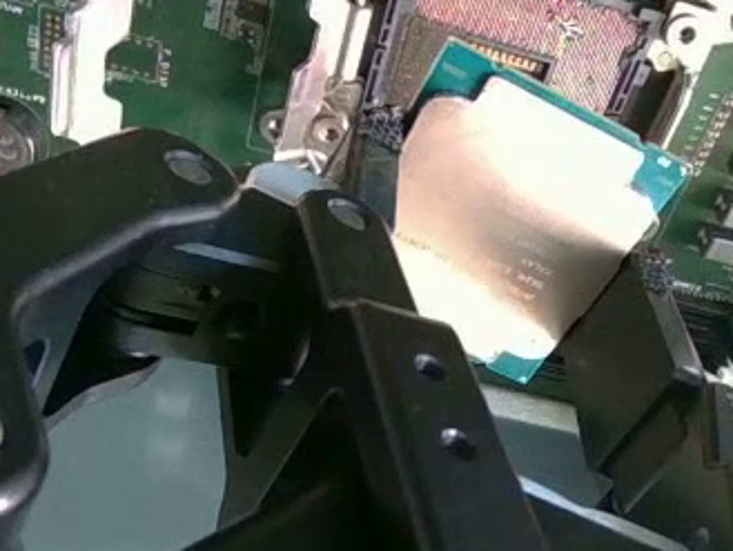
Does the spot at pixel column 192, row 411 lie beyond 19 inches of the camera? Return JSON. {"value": false}
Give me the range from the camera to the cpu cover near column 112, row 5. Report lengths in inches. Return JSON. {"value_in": 5.9}
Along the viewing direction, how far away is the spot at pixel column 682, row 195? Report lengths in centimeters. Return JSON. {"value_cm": 21.6}
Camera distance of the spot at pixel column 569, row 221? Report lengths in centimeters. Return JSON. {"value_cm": 14.6}
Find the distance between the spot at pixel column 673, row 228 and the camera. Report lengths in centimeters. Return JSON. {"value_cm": 22.2}
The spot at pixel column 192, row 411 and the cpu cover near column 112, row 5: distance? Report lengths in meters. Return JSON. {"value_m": 0.111}
